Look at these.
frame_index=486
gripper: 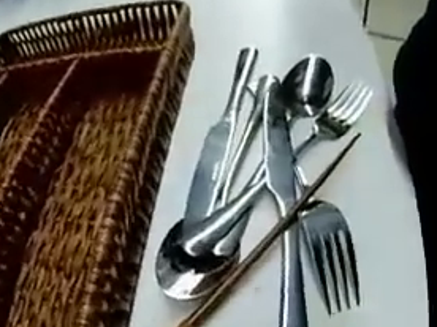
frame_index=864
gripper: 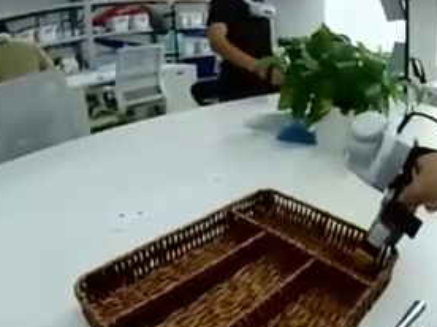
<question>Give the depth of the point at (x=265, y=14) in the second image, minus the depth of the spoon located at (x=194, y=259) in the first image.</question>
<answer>1342 millimeters.</answer>
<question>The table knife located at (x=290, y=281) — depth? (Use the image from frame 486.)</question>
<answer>Around 179 millimeters.</answer>
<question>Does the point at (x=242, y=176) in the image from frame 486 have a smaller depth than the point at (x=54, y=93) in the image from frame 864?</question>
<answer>Yes.</answer>
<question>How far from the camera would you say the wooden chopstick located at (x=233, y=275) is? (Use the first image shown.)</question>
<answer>Around 182 millimeters.</answer>
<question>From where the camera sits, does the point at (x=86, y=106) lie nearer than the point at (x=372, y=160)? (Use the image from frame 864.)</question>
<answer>No.</answer>
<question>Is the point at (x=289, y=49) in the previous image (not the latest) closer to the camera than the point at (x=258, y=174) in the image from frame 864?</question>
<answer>Yes.</answer>
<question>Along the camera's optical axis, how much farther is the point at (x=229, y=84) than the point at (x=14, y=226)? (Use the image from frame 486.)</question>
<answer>Around 105 millimeters.</answer>
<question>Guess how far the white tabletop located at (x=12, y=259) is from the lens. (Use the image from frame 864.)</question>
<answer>Around 455 millimeters.</answer>
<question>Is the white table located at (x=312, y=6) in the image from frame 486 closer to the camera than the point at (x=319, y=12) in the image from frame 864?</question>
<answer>Yes.</answer>
